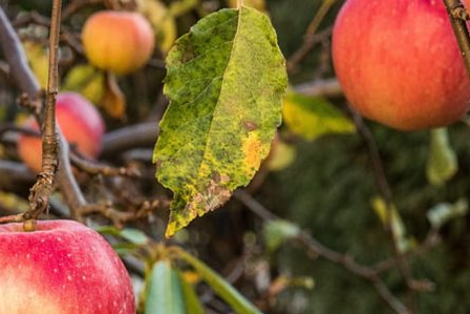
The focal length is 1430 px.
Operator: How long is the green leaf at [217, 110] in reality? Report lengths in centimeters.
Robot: Around 8.0 cm.
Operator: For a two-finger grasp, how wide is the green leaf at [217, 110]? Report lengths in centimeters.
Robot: Around 3.9 cm.
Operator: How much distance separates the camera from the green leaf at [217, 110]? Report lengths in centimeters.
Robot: Around 47.9 cm.
